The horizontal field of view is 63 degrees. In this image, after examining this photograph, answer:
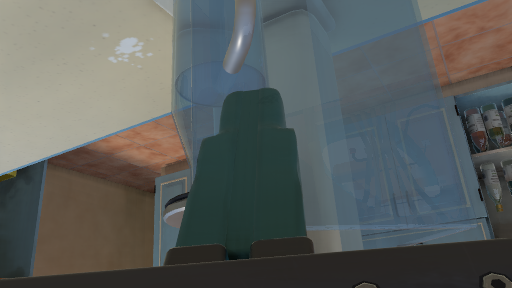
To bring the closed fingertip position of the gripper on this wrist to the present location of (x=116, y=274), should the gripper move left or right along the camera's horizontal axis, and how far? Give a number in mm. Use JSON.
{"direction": "left", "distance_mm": 24}

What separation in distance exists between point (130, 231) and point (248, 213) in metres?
3.441

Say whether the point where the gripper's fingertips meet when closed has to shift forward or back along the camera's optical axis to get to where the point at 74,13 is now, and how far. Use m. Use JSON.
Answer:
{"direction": "forward", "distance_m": 0.258}

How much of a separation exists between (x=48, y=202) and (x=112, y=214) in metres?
0.542

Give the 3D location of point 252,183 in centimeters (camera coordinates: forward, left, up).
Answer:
(10.1, 0.1, -1.0)

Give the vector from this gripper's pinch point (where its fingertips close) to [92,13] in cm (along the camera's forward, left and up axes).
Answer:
(26.0, 16.3, 12.2)

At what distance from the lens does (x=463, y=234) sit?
1.881 m

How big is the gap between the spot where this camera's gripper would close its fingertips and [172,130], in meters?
2.379

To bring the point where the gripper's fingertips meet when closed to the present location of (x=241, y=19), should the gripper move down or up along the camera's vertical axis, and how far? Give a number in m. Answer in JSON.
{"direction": "up", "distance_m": 0.038}

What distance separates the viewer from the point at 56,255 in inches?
106.71

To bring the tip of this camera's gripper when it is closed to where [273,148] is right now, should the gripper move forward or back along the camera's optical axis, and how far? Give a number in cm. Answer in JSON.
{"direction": "back", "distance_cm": 4.3}

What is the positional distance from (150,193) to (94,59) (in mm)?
3262

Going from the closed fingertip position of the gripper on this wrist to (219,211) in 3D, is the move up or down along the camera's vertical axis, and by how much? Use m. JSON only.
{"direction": "down", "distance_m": 0.023}

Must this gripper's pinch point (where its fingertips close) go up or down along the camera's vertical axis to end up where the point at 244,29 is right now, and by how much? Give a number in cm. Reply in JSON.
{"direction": "up", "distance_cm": 3.5}

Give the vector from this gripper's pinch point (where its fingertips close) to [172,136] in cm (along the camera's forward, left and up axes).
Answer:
(240.3, 51.5, 3.9)

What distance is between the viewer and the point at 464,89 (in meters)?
2.128

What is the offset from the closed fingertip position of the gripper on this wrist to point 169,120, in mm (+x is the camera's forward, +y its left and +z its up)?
(2196, 491, 125)

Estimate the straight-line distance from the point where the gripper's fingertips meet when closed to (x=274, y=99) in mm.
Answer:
19

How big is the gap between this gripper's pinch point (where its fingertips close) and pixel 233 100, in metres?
0.018

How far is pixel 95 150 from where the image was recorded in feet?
8.786
